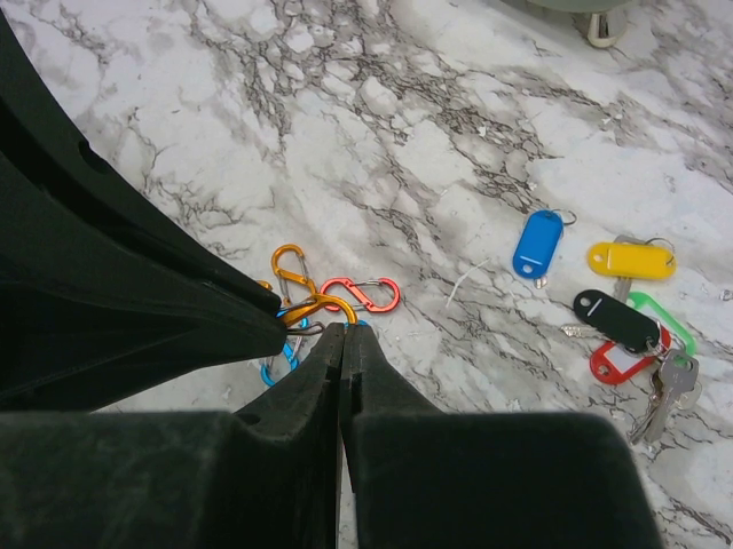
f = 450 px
Which way, left or right, should the yellow key at (609, 257) be pushed, as seen from the camera, to bring it to the middle of the picture?
left
Is a leftward sweep from the image centre the one that risks meeting the black tag at (624, 325)?
no
With a gradient filter shading the lower part of the frame, which of the silver key at (678, 371) or the yellow key at (609, 257) receives heavier shading?
the silver key
